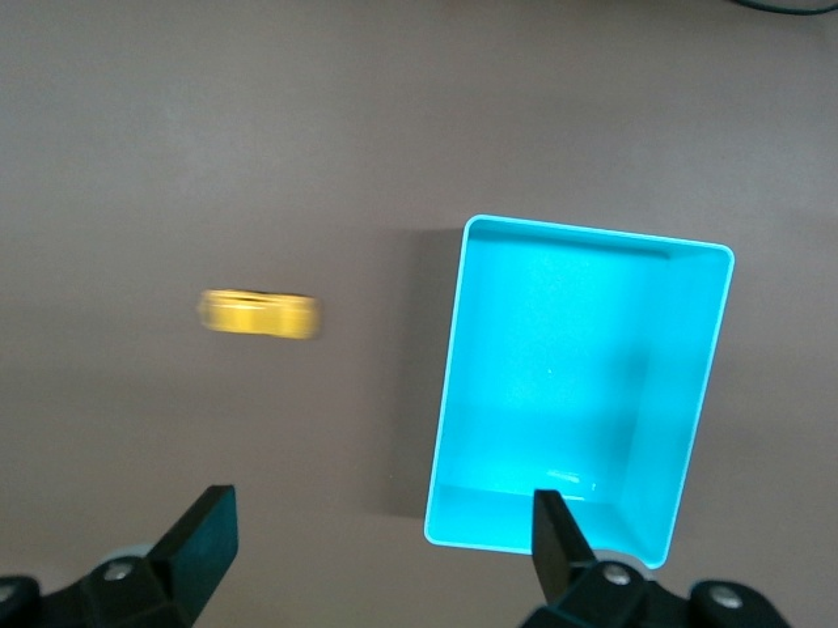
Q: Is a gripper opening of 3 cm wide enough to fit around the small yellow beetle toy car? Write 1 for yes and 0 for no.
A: 0
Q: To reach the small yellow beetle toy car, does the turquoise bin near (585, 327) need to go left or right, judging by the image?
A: Left.
